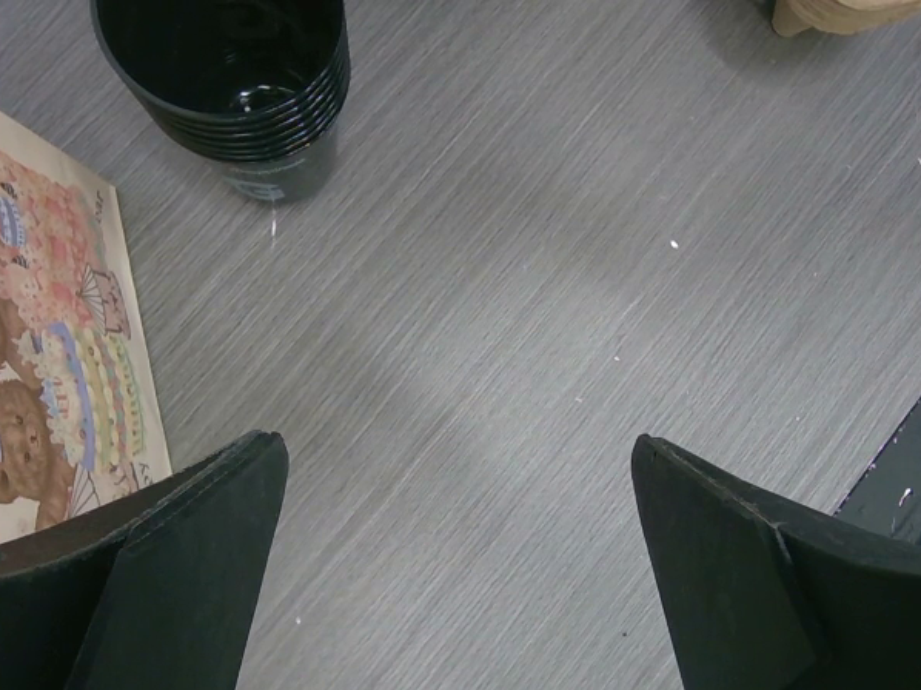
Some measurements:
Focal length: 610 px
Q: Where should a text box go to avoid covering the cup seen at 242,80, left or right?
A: Right.
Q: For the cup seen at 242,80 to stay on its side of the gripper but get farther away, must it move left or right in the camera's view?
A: Left.
